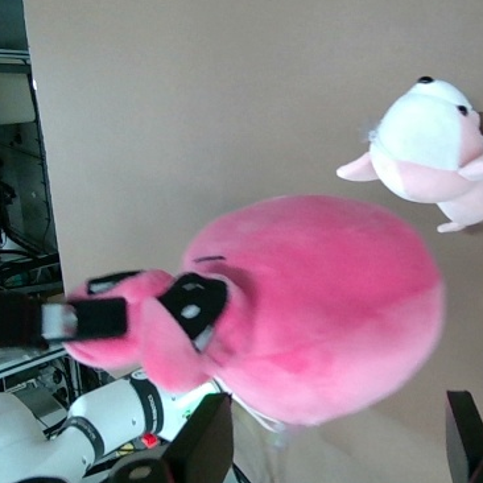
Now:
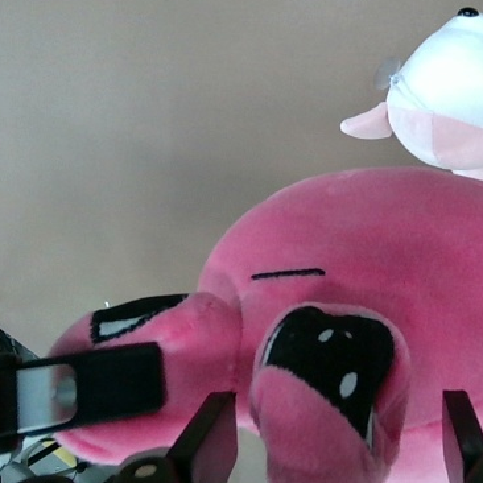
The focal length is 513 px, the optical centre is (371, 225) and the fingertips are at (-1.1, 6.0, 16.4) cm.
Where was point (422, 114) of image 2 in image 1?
[390, 160]
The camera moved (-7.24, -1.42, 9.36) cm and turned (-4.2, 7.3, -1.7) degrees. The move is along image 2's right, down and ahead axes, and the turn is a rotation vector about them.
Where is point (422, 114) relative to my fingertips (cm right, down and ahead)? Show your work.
Match in image 1: (390, 160)
Lens distortion: small
Corrected for the turn = (390, 160) rotated by (4.2, -7.3, 1.7) degrees = (327, 121)
Disparity in x = 327 - 422 = -95 px
Pixels from centre = 327 - 371 = -44 px
Depth = (focal length × move right - pixels from centre × move ahead) / disparity = (513 × (-7.24) - (-44) × 9.36) / (-95) = (-3714.12 - (-411.84)) / (-95) = -3302.28 / (-95) = 34.8 cm
Right of the camera = (x - centre x) × depth / focal length = (422 - 371) × 34.8 / 513 = 3.5 cm
Down from the camera = (y - centre y) × depth / focal length = (114 - 225) × 34.8 / 513 = -7.5 cm
Offset = (right, down, depth) - fingertips = (3.5, -7.5, 34.8) - (-1.1, 6.0, 16.4) = (4.6, -13.5, 18.4) cm
Would the fingertips close on that exact spot? no
